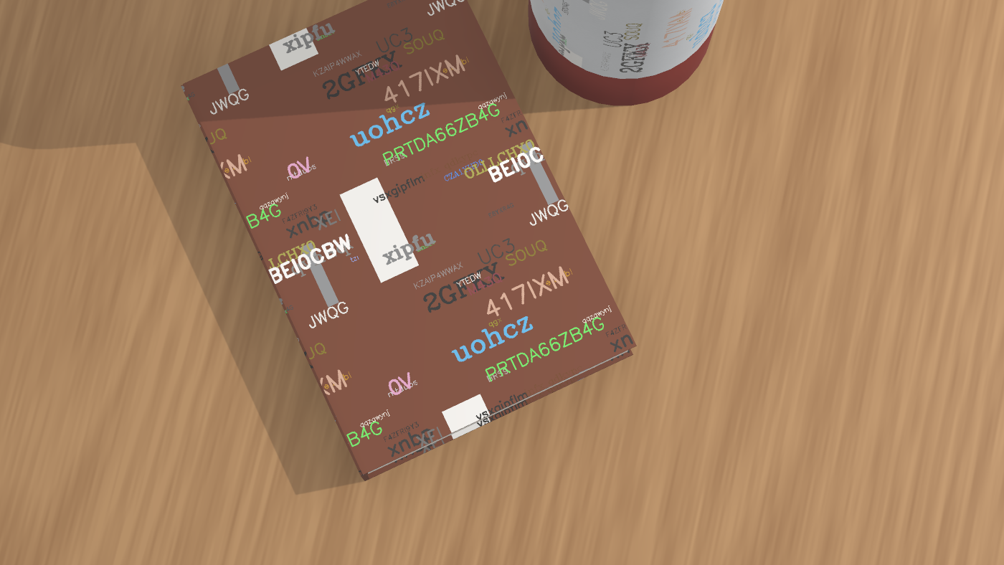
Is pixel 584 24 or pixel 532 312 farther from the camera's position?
pixel 532 312

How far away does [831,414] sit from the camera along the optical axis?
2.669ft

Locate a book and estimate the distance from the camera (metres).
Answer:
(408, 224), 0.803 metres

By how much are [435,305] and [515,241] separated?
4.0 centimetres

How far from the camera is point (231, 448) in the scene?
0.812 meters

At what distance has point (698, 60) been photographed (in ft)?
2.713

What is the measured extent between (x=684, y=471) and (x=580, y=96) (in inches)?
6.20

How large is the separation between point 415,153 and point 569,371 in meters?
0.105

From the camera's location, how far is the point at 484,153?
808 mm

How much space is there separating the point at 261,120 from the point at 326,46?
3.9 centimetres

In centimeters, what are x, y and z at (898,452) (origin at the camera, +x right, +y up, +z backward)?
(15.6, -6.7, -81.1)

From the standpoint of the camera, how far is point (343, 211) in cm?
80.4

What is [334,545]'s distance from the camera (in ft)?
2.641

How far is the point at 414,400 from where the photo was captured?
2.595 feet

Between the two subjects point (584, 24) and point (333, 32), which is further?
point (333, 32)

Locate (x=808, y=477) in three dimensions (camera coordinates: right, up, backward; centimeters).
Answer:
(12.0, -7.6, -80.9)

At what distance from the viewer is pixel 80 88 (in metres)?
0.839
